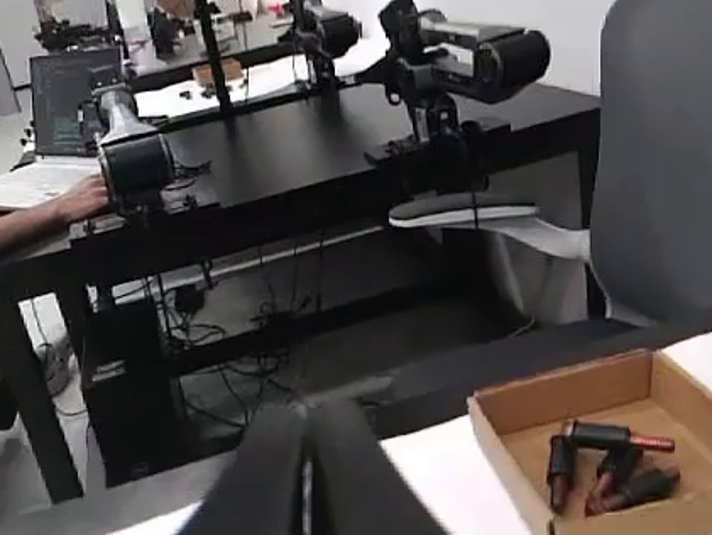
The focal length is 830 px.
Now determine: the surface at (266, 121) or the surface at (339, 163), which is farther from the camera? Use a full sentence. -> Ranking the surface at (266, 121) and the surface at (339, 163) by depth, the farther comes out as the surface at (266, 121).
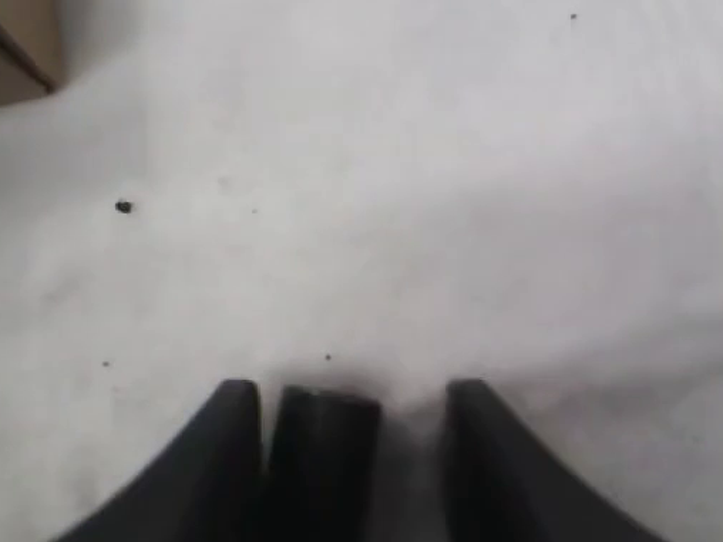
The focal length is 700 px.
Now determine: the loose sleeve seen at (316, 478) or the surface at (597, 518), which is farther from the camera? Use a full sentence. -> Ranking the loose sleeve seen at (316, 478) and the surface at (597, 518) by depth, the farther comes out as the loose sleeve seen at (316, 478).
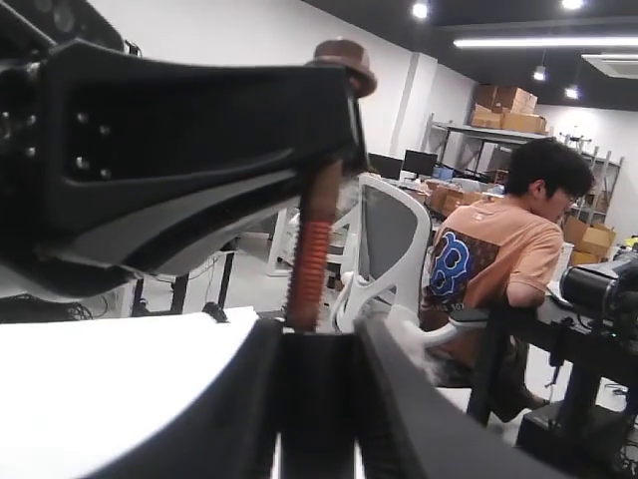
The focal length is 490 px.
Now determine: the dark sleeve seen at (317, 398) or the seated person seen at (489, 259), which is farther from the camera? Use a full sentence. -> Ranking the dark sleeve seen at (317, 398) and the seated person seen at (489, 259) by depth, the farther comes out as the seated person.
